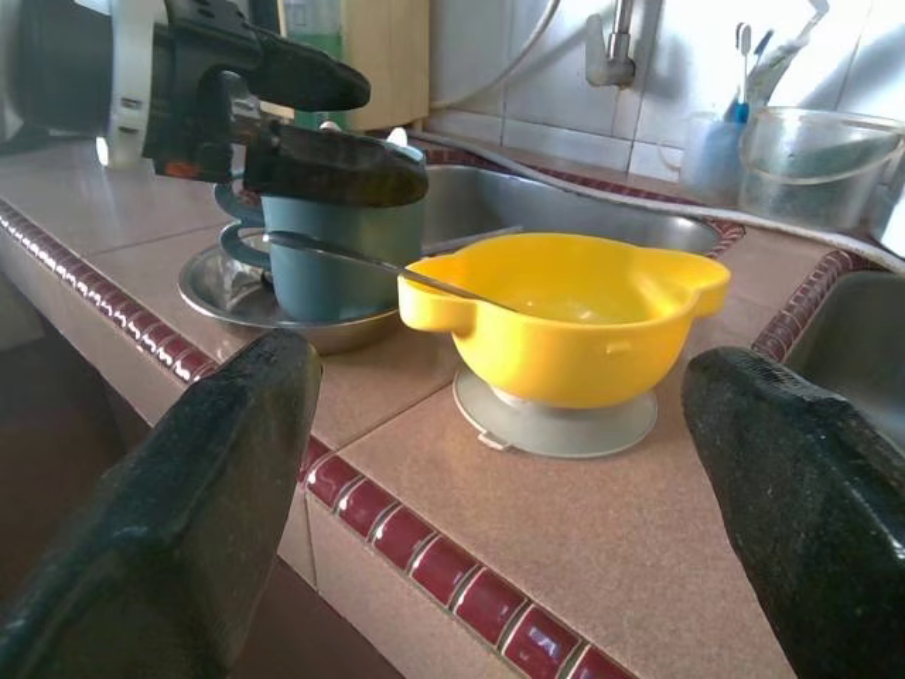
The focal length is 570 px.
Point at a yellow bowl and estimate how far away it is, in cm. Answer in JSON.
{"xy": [611, 307], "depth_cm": 28.6}
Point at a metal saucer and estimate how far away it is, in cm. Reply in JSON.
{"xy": [224, 289], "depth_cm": 32.5}
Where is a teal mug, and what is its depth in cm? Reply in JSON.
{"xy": [318, 289], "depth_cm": 27.5}
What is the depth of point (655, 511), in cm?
21.2
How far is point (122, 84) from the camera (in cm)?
17.2
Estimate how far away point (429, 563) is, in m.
0.192
